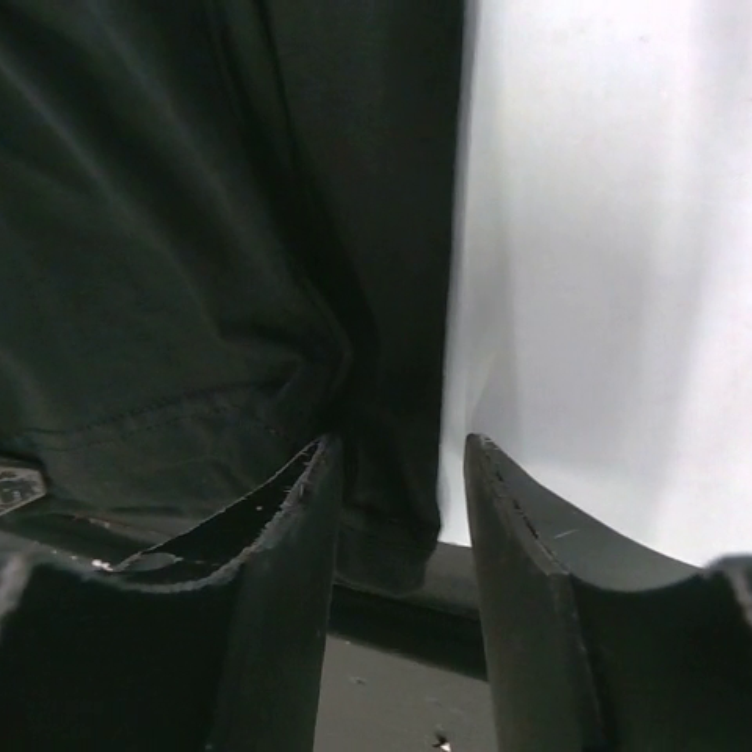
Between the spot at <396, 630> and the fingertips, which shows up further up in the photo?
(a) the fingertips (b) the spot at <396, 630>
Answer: (a) the fingertips
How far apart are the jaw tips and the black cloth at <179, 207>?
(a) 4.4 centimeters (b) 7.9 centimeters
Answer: (b) 7.9 centimeters
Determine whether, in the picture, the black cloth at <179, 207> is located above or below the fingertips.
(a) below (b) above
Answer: (b) above
